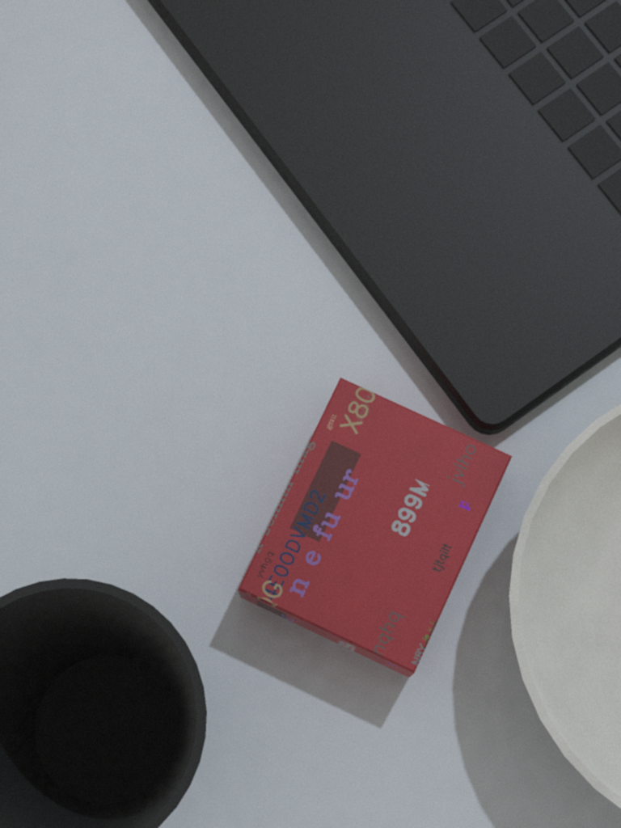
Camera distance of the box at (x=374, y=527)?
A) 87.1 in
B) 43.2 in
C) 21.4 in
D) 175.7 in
C

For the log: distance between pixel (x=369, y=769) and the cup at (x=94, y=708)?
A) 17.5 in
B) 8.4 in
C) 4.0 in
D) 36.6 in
C

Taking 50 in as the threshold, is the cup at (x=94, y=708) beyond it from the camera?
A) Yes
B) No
B

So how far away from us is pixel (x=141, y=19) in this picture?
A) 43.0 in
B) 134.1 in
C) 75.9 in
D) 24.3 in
D

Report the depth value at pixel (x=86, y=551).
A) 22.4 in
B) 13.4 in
A

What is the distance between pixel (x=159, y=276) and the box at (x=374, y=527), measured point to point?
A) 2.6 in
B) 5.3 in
B

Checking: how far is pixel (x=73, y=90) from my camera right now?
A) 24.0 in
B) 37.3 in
A

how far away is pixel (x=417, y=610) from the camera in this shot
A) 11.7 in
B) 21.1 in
B

